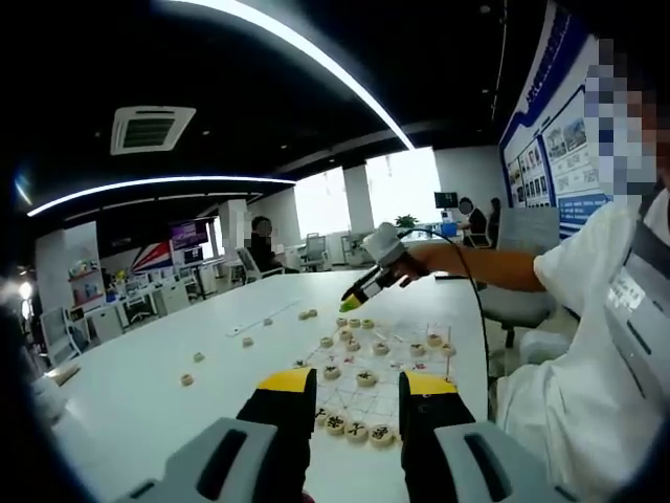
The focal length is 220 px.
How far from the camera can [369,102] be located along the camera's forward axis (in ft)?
6.912

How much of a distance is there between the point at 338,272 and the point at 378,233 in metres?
0.728

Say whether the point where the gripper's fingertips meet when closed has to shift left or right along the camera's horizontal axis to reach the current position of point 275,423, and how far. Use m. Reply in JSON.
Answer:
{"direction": "left", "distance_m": 0.023}

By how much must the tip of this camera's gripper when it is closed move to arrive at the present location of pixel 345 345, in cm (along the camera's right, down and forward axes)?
(-0.7, 9.5, 29.9)

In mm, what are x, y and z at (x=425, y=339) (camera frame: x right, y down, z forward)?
(143, 128, 393)

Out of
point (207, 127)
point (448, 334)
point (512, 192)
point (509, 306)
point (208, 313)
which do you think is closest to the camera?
point (448, 334)

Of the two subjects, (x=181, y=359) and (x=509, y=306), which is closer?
(x=181, y=359)

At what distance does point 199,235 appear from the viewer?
269.3 centimetres

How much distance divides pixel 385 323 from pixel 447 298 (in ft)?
0.685

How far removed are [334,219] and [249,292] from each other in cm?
466.9

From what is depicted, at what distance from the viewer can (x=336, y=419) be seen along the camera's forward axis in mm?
219

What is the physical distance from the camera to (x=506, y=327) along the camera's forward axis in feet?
2.872

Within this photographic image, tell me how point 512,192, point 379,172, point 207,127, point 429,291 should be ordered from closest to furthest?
point 429,291 < point 207,127 < point 512,192 < point 379,172

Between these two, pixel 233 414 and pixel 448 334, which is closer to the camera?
pixel 233 414

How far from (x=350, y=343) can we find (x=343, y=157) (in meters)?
5.166

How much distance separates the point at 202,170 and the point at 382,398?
4.732 meters

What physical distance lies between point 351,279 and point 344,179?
4.683m

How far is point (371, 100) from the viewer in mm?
2067

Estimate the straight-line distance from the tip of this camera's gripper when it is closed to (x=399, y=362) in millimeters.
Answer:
248

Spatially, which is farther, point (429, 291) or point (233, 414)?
point (429, 291)

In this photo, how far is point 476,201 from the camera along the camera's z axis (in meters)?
3.914

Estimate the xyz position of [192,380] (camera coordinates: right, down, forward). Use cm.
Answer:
(-31.1, 21.4, 31.3)

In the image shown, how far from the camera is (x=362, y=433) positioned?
19.4cm

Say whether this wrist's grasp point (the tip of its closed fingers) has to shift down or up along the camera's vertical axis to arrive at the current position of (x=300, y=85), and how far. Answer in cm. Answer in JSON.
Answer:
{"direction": "up", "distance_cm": 224.2}

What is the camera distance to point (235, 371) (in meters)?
0.354

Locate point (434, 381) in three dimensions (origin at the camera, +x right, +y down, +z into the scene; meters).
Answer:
(0.041, 0.054, 0.093)

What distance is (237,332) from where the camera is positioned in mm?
540
